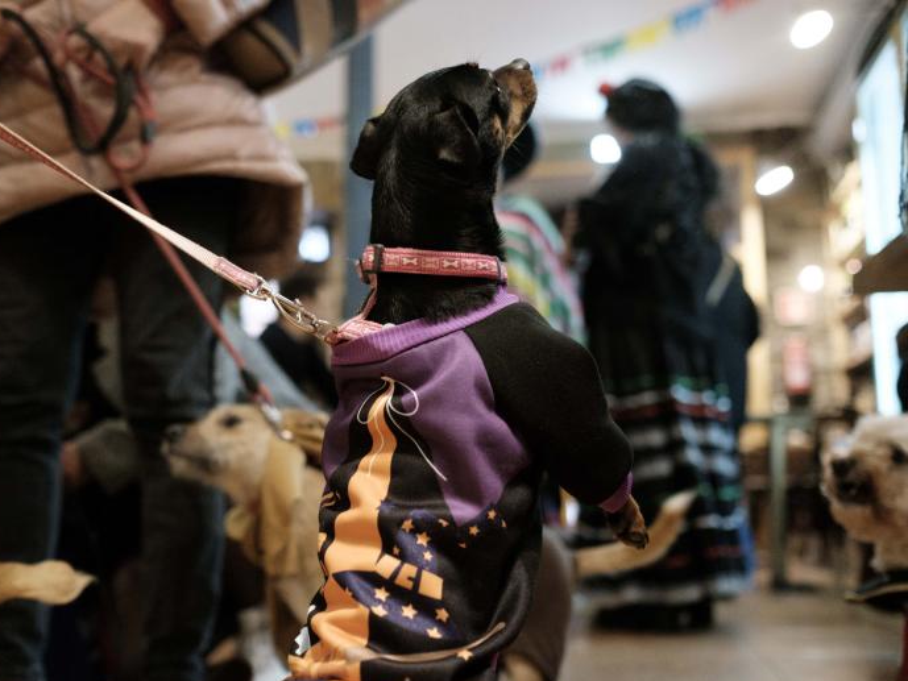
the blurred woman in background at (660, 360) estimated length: 1.4 m.
